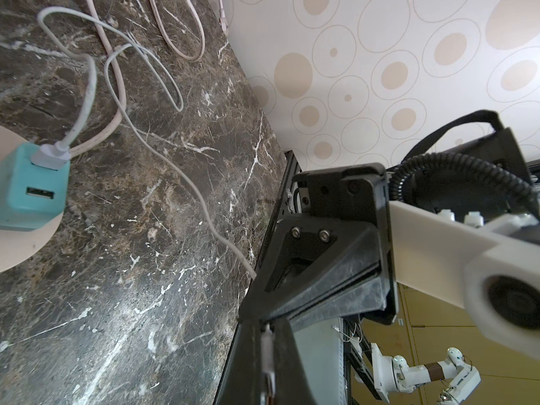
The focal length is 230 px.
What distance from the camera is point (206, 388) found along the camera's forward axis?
0.920 ft

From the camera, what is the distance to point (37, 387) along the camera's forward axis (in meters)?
0.162

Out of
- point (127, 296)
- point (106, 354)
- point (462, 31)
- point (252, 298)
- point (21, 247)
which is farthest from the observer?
point (462, 31)

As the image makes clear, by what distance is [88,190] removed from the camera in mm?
219

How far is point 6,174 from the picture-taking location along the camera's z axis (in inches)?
4.95

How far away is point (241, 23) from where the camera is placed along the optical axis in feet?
1.851

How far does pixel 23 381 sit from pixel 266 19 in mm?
684

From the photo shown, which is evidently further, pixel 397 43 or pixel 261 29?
pixel 261 29

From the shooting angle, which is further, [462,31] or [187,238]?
[462,31]

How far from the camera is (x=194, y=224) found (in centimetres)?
32.2

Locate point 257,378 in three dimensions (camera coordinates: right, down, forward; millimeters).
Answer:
(-4, 48, 66)

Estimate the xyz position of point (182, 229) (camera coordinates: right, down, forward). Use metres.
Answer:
(-0.118, 0.034, 0.304)

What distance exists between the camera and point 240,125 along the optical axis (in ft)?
1.633

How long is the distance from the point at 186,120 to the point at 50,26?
167 mm

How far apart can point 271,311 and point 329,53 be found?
2.053ft

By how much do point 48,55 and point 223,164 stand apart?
0.808ft

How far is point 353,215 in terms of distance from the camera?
137mm

